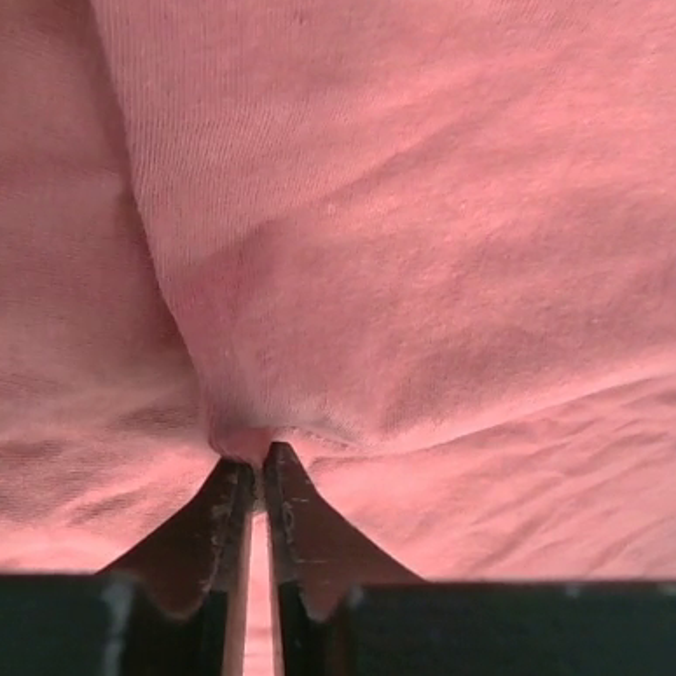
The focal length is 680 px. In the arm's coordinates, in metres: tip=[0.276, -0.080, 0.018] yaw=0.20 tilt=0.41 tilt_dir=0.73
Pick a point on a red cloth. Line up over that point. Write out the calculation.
Red cloth: pixel (458, 222)
Going straight down, the gripper lands at: (249, 442)
Error right in the image ≈ 0.042 m
Error up in the image ≈ 0.048 m
Image right, in the arm's axes = (cos(yaw), sin(yaw)) = (cos(0.20), sin(0.20)) = (0.980, 0.199)
Image up, in the arm's axes = (-sin(yaw), cos(yaw)) = (-0.199, 0.980)
Move = error right * image right + error up * image up = 0.042 * (0.980, 0.199) + 0.048 * (-0.199, 0.980) = (0.032, 0.055) m
Goal = tip + move = (0.276, -0.080) + (0.032, 0.055) = (0.308, -0.025) m
Length of the move = sqrt(0.032^2 + 0.055^2) = 0.064 m
Lined up before moving (within 0.02 m)? 0.064 >= 0.02, so no
